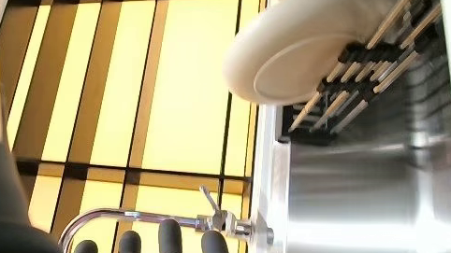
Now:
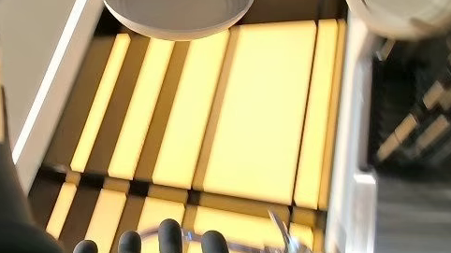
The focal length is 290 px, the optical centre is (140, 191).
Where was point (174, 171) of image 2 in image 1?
[110, 153]
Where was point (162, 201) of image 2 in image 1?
[102, 183]
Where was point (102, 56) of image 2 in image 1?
[24, 29]
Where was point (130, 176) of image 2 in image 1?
[63, 159]
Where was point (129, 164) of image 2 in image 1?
[62, 148]
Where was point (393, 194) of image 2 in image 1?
[305, 158]
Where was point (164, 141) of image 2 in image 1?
[98, 120]
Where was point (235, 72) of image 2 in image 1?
[164, 46]
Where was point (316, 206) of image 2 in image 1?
[243, 176]
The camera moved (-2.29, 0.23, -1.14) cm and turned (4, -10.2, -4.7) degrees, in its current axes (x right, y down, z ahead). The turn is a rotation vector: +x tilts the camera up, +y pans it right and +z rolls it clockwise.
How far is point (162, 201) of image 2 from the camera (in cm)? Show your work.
In image 1: (102, 183)
Lens distortion: small
Without the rotation = (102, 183) rotated by (-4, 10.2, 4.7) degrees = (154, 202)
Parallax in x = 154 - 162 = -8 px, too small to triangulate
Estimated depth ≈ 74.5 cm
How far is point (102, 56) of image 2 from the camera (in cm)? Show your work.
In image 1: (24, 29)
Lens distortion: small
Without the rotation = (24, 29) rotated by (-4, 10.2, 4.7) degrees = (95, 55)
Parallax in x = 95 - 102 = -7 px, too small to triangulate
Estimated depth ≈ 104.1 cm
